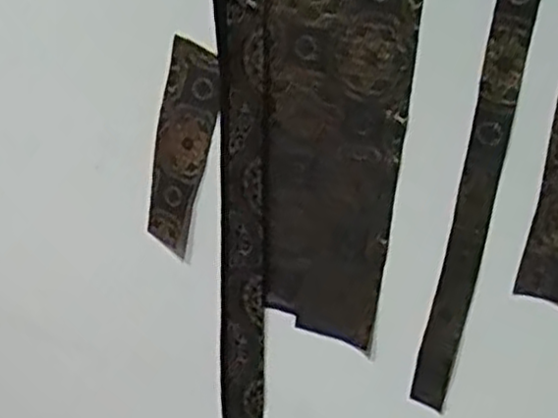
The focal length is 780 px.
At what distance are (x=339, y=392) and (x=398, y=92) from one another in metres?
0.255

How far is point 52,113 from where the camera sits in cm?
71.8

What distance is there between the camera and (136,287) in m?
0.695

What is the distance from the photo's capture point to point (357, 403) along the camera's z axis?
25.27 inches

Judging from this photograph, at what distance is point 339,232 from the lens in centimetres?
59.8

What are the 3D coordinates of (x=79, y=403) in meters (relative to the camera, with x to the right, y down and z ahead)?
(-0.200, 0.195, 0.775)

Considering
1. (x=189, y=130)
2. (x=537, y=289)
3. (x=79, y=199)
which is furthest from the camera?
(x=79, y=199)

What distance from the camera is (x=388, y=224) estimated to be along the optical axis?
1.947 feet

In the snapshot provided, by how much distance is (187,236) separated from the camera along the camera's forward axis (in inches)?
25.52

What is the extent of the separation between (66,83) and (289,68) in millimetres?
244

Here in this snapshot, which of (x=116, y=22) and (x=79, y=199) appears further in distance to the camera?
(x=79, y=199)

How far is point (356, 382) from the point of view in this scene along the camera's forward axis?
63.8 cm

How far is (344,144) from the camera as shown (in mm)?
570

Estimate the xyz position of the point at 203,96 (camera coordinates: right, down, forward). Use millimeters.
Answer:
(-59, -88, 608)

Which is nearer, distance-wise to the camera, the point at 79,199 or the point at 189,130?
the point at 189,130

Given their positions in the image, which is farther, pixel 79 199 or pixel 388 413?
pixel 79 199

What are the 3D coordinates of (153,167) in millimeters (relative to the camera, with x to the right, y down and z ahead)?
(-105, -35, 650)

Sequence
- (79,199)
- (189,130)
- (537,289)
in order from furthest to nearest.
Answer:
(79,199), (189,130), (537,289)

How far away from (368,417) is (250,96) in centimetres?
27.8

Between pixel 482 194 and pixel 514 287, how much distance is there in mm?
78

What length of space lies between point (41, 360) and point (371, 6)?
0.486 metres

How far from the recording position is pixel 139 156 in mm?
658

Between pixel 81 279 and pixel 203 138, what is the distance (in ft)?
0.675
